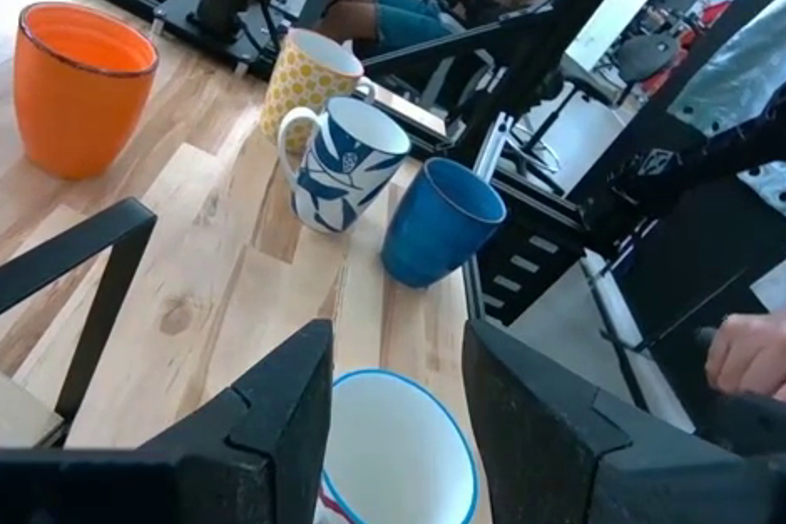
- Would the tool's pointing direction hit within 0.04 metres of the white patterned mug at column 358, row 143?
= yes
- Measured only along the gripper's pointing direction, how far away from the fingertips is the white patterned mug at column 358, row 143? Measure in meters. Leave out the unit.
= 0.356
